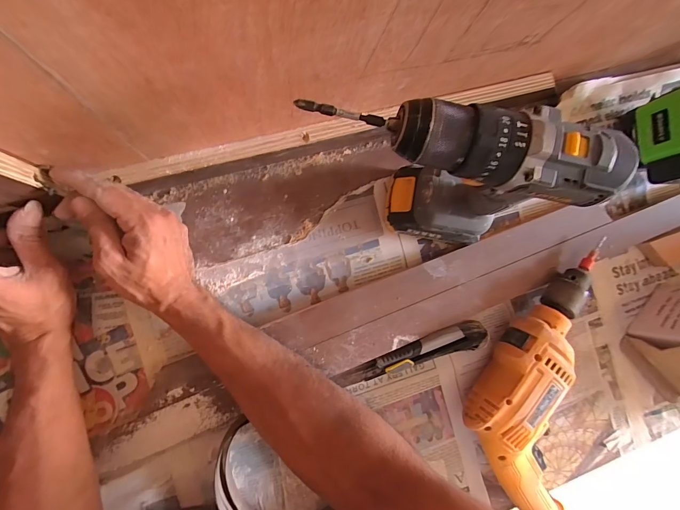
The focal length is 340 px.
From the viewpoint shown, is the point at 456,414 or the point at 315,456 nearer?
the point at 315,456

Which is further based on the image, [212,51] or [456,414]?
[456,414]

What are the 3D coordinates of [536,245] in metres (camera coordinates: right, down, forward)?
(0.241, -0.012, 0.423)

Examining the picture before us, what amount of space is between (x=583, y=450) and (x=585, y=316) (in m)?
0.17

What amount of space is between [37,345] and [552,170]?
43.8cm

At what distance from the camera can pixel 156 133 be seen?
0.30 m

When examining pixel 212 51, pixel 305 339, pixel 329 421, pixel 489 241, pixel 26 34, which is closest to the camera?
pixel 26 34

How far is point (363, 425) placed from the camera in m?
0.28

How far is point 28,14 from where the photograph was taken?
0.524 feet

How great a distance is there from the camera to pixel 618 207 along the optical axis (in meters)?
0.47

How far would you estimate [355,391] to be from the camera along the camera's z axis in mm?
405

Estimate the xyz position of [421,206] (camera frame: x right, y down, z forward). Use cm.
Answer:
(8.8, -5.2, 37.1)

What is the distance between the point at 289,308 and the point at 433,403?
212 millimetres

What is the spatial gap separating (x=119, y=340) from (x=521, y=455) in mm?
465

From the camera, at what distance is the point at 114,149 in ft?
1.00

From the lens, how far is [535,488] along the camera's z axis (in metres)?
0.40

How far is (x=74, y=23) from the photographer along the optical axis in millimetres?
170

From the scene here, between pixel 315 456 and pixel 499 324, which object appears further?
pixel 499 324

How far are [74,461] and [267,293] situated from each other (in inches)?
8.51

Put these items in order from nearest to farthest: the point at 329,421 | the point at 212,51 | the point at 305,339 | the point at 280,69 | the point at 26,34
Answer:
the point at 26,34
the point at 212,51
the point at 280,69
the point at 329,421
the point at 305,339

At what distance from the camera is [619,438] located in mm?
456

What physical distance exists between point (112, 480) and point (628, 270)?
26.59 inches

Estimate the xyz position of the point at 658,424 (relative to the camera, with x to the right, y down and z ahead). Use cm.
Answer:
(43.0, 22.9, 46.5)
